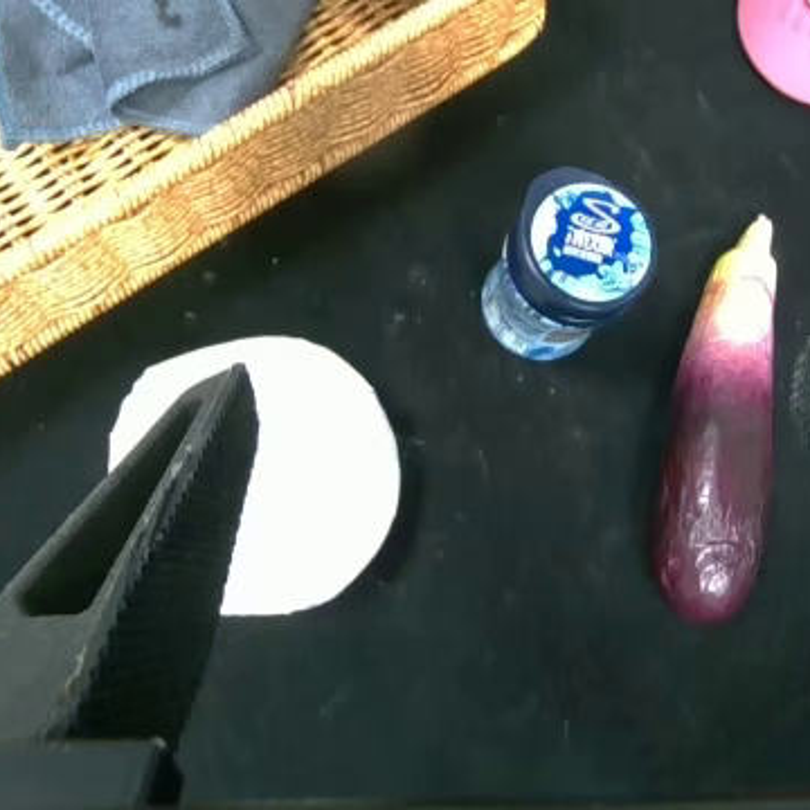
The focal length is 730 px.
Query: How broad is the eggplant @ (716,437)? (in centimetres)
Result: 3.6cm.
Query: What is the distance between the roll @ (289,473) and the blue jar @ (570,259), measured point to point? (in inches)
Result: 5.0in.
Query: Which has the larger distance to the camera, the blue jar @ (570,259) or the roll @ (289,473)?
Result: The roll.
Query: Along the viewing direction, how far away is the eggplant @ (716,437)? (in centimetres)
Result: 26.9cm.
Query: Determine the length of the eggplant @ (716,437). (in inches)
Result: 6.4in.
